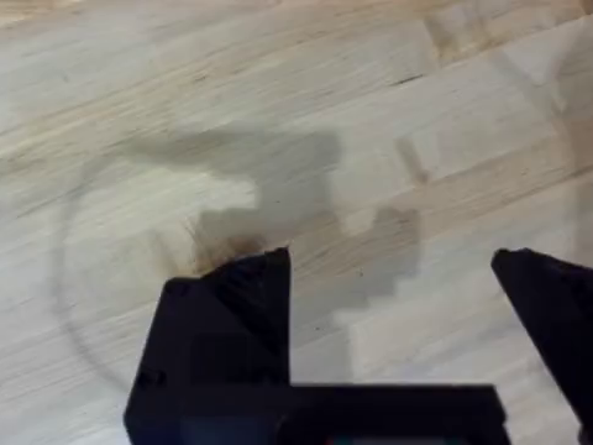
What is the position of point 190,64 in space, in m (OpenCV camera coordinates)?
(-0.085, -0.126, 0.361)

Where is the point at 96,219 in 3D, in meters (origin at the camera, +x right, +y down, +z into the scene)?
(-0.158, -0.002, 0.355)

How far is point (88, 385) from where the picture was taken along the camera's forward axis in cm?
36.0

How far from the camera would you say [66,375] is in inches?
14.04

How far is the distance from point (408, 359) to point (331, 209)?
0.498 ft

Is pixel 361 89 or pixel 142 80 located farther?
pixel 361 89

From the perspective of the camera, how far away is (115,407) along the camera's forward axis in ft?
1.195

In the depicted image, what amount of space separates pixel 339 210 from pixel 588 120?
0.251m

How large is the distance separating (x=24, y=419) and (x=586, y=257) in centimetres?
51.0

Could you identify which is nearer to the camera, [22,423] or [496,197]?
[22,423]

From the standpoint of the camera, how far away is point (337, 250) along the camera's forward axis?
38.9 cm

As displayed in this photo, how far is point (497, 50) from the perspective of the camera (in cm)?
40.3

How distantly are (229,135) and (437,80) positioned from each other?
0.188 metres

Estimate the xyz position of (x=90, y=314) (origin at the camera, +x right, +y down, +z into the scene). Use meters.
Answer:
(-0.165, 0.074, 0.358)

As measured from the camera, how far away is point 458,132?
1.316 ft

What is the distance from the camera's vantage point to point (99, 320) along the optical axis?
35.9cm

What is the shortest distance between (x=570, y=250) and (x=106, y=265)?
16.29 inches

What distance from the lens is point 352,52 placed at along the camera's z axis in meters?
0.382

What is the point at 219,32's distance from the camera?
364mm

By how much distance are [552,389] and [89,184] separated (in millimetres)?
455
